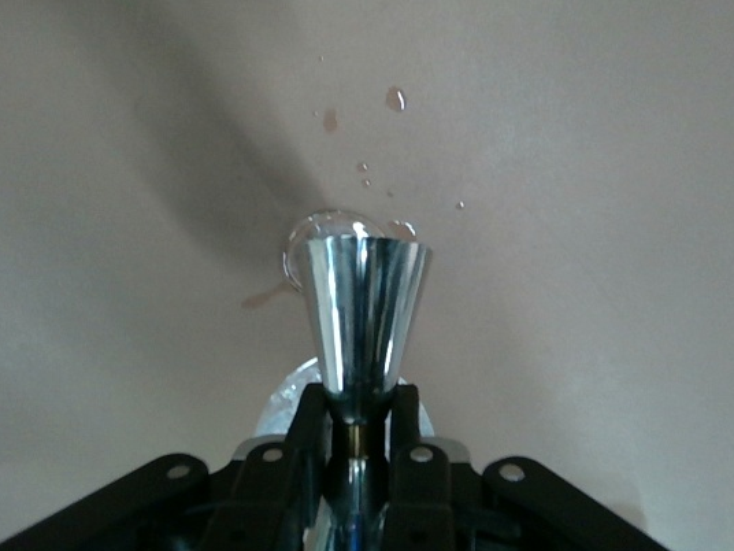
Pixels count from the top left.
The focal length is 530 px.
What depth would a depth sensor at the camera report for the silver conical metal cup @ (359, 281), in metres? Answer: 0.140 metres
Please, the length of the silver conical metal cup @ (359, 281), in metres? Answer: 0.046 metres
Width of the silver conical metal cup @ (359, 281) please. Measure in metres. Answer: 0.027 metres
